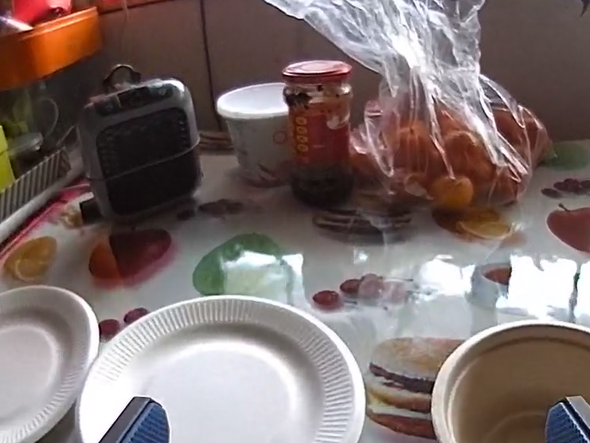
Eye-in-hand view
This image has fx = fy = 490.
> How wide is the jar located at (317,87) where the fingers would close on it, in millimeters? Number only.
55
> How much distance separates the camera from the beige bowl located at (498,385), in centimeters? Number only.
25.9
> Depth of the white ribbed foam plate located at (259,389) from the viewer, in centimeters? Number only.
29.9
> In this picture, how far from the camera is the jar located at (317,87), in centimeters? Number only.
41.5
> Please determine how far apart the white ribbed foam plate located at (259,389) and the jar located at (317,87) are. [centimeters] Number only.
26.4
